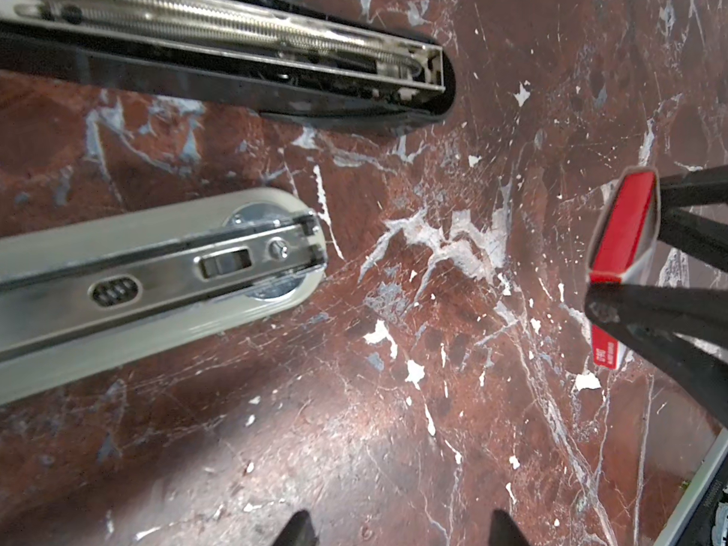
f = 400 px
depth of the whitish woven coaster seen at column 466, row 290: not visible
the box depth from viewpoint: 0.119 m
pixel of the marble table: column 388, row 382
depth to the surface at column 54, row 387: 0.111 m
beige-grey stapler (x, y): column 76, row 294
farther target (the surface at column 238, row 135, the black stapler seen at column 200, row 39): the surface at column 238, row 135
